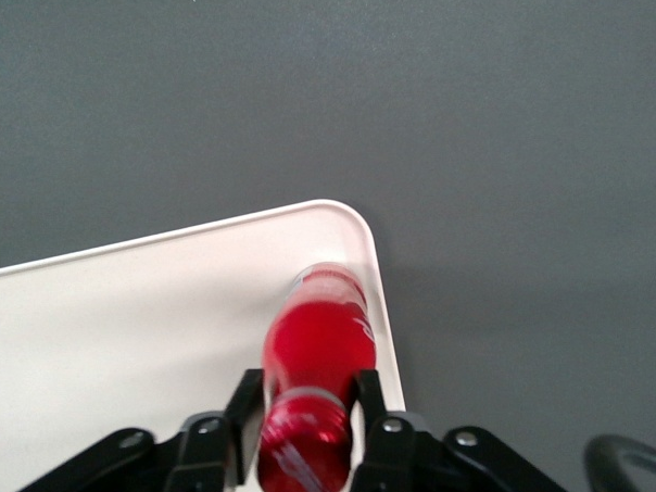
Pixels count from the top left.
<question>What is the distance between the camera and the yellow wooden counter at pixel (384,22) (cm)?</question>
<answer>yellow wooden counter not visible</answer>
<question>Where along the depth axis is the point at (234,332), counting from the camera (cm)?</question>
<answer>29.4</answer>
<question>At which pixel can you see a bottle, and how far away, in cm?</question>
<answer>(316,356), 14.3 centimeters</answer>
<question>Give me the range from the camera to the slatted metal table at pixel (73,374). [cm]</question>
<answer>not in frame</answer>
